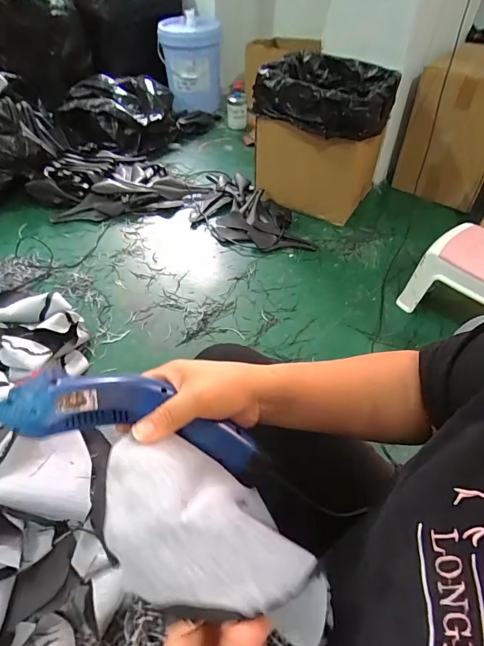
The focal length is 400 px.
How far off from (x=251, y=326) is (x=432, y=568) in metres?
0.882

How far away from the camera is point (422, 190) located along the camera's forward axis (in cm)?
146.4

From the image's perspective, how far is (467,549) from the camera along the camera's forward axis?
0.721 feet

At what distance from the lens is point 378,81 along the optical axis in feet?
4.354

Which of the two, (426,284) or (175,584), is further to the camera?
(426,284)

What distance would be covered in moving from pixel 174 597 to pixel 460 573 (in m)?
0.160

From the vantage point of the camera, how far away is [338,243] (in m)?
1.343

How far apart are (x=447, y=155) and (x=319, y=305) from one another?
30.35 inches

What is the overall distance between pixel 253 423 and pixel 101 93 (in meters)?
1.784

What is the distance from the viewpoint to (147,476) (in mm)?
273

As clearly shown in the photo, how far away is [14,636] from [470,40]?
6.789 feet

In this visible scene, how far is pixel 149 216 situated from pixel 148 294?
1.373ft

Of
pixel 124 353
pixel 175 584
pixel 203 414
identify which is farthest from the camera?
pixel 124 353

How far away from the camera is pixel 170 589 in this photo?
0.227 m

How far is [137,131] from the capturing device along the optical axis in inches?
67.43

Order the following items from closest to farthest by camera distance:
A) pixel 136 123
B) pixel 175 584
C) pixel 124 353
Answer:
pixel 175 584
pixel 124 353
pixel 136 123

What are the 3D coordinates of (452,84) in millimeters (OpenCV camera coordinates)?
(654, -743, 1231)

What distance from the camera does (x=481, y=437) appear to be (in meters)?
0.244

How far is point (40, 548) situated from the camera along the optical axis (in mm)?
676

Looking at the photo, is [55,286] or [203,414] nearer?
[203,414]

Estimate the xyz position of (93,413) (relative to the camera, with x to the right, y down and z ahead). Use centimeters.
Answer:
(-11.4, 7.0, 30.4)

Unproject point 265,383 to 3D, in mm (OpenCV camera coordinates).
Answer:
(20, 52, 342)

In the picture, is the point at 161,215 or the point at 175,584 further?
the point at 161,215
